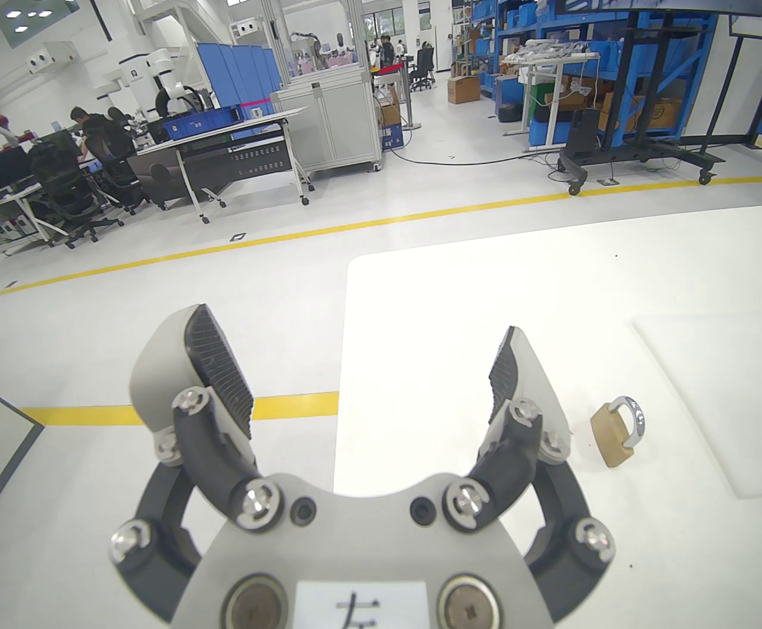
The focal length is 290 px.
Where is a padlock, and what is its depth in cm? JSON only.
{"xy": [616, 432], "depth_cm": 22.4}
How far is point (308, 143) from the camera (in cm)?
269.1
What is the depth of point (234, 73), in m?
3.76
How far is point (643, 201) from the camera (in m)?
1.68
